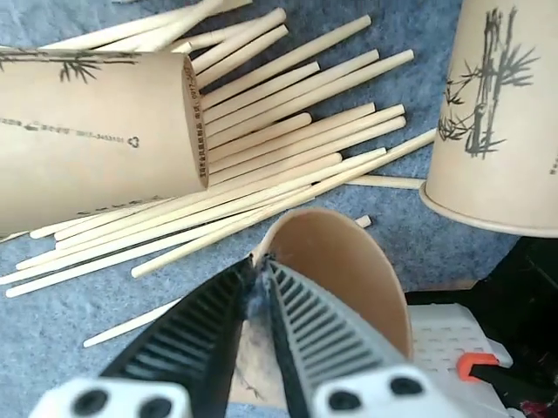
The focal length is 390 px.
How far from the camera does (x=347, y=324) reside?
3.94 inches

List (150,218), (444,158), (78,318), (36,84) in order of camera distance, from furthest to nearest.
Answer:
(78,318), (150,218), (444,158), (36,84)

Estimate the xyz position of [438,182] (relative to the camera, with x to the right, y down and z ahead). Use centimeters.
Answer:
(6.7, -1.1, 16.8)

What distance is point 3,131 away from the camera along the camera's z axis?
12.6 cm

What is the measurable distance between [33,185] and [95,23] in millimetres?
92

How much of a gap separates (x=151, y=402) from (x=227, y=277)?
0.173 feet

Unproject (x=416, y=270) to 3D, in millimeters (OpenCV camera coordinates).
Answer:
(79, 36, 226)

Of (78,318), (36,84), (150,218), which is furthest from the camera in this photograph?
(78,318)

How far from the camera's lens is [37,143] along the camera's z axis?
0.13m

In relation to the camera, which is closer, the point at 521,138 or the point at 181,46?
the point at 521,138

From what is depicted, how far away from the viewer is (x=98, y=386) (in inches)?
3.02

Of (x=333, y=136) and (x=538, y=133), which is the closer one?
(x=538, y=133)

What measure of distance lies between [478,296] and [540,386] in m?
0.06

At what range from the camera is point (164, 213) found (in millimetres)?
216

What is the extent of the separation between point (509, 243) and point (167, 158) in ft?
0.61

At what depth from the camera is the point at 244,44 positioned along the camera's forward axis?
177 mm

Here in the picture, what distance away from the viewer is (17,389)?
0.945 feet

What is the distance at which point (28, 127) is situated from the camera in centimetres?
12.6

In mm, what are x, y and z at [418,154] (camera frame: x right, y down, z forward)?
(71, -27, 200)

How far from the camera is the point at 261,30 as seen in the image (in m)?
0.17

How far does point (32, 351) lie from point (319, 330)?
25.7cm

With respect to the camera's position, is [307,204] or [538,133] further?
[307,204]

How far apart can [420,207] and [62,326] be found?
0.24 meters
